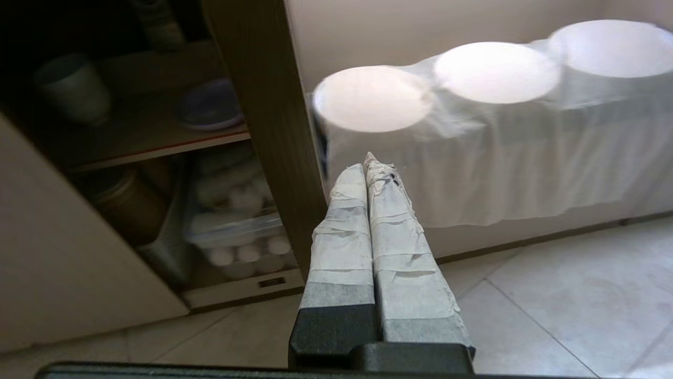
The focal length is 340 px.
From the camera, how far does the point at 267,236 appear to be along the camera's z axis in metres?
0.861

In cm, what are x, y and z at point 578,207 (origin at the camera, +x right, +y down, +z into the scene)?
(63.2, 4.3, 88.4)

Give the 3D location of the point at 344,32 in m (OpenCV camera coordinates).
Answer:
(0.014, -0.385, 0.821)

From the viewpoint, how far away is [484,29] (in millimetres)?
858

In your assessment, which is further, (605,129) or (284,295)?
(284,295)

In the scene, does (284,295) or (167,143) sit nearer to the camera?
(167,143)

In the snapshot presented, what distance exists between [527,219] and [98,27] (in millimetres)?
1157

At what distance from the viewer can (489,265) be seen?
978 mm

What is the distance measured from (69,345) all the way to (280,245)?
0.694 m

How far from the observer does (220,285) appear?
2.975ft

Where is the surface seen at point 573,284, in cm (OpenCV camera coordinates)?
(63.8, 25.3, 90.8)

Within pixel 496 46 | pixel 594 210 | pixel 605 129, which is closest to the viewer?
pixel 605 129

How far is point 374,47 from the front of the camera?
0.857m

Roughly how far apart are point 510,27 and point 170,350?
124.6 centimetres

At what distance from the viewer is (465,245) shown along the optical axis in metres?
0.933

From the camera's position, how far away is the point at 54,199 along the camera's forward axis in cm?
59.4

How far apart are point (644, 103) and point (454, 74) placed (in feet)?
1.228

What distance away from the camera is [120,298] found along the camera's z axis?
2.716ft

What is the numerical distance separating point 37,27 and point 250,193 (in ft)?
1.934

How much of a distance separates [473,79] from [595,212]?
55.1cm

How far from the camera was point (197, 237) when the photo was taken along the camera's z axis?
0.788 meters

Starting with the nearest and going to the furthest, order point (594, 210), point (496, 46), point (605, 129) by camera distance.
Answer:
point (605, 129), point (496, 46), point (594, 210)

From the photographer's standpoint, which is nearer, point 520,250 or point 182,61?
point 182,61
